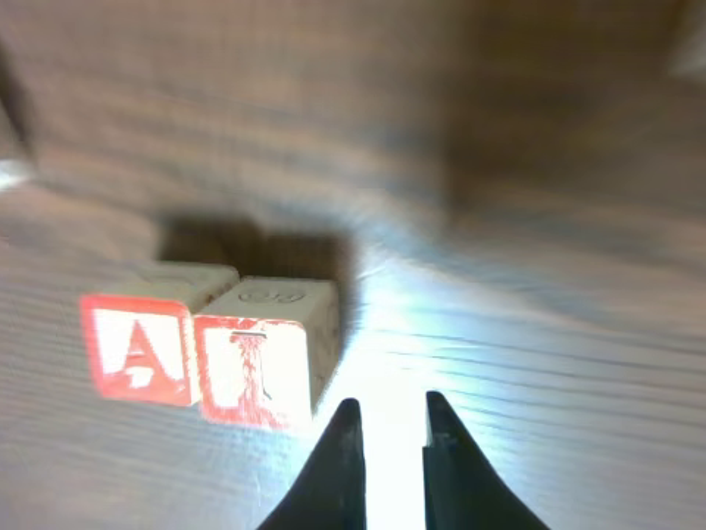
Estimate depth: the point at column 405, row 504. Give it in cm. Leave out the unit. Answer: 15.9
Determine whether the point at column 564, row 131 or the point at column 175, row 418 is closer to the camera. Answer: point at column 564, row 131
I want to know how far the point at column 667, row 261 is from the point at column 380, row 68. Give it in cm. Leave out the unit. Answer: 9.1
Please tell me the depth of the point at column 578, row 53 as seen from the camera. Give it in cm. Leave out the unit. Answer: 11.2
